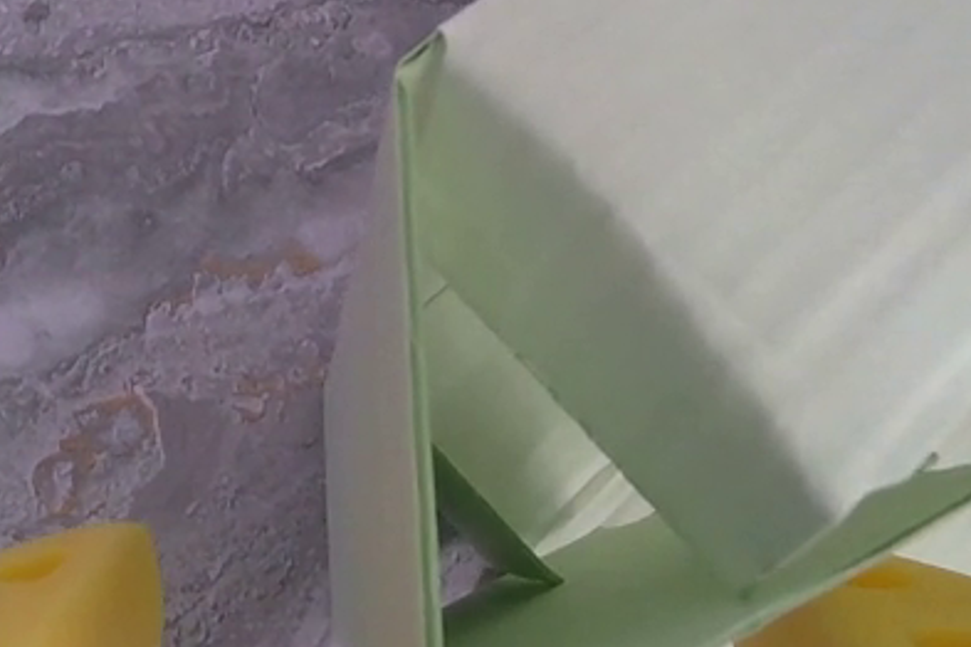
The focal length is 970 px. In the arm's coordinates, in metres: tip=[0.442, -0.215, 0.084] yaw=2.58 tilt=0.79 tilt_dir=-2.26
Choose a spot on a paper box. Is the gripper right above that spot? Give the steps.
Paper box: pixel (744, 188)
Going straight down, the gripper lands at: (392, 567)
Error right in the picture: about 0.014 m
Error up in the picture: about 0.024 m
Picture right, in the arm's axes = (cos(yaw), sin(yaw)) = (cos(2.58), sin(2.58)) = (-0.846, 0.533)
Picture up, in the arm's axes = (-sin(yaw), cos(yaw)) = (-0.533, -0.846)
Move = error right * picture right + error up * picture up = 0.014 * (-0.846, 0.533) + 0.024 * (-0.533, -0.846) = (-0.025, -0.013) m
Goal = tip + move = (0.442, -0.215) + (-0.025, -0.013) = (0.417, -0.228) m
Distance to move = sqrt((-0.025)^2 + (-0.013)^2) = 0.028 m
Lined up (within 0.02 m)? 0.028 >= 0.02, so no
